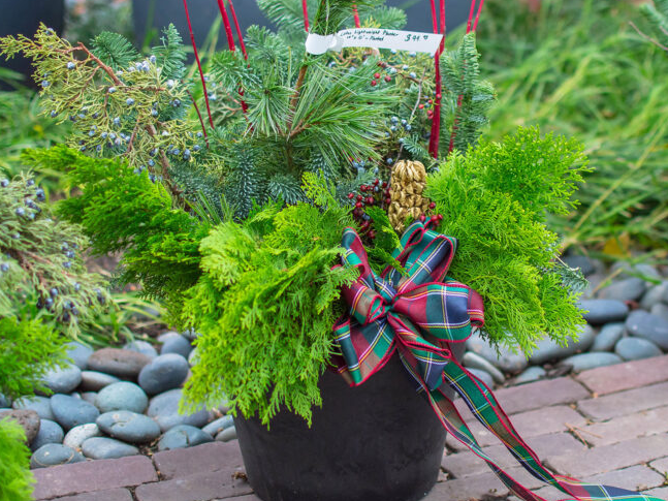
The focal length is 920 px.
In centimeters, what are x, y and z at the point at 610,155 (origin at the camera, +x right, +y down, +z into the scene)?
(114, -39, 371)

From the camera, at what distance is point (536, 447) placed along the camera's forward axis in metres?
2.34

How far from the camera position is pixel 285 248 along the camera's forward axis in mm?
1717

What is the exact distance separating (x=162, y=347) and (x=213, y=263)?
1.28m

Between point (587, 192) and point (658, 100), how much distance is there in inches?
36.5

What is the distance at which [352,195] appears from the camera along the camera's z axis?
6.36 ft

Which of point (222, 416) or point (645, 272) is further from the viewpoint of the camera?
point (645, 272)

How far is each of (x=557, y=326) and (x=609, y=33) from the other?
12.1 ft

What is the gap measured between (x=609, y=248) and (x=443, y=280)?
1.80 m

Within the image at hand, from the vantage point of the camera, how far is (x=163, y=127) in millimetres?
1899

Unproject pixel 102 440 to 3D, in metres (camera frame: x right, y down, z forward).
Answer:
(-0.58, 0.48, 2.37)

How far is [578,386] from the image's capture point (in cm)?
264

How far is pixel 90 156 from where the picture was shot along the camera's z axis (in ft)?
5.98

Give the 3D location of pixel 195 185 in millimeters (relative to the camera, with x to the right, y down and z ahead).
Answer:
(-285, -135, 1928)

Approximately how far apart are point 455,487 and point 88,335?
1242 millimetres

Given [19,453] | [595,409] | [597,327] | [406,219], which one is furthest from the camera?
[597,327]

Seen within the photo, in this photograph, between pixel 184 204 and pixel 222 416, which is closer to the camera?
pixel 184 204

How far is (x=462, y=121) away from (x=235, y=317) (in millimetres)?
746

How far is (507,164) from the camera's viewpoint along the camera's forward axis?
1785mm

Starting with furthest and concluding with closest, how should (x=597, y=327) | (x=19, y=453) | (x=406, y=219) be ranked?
(x=597, y=327), (x=406, y=219), (x=19, y=453)

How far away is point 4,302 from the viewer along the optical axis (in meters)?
1.57

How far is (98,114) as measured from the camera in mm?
1863

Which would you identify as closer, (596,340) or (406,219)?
(406,219)
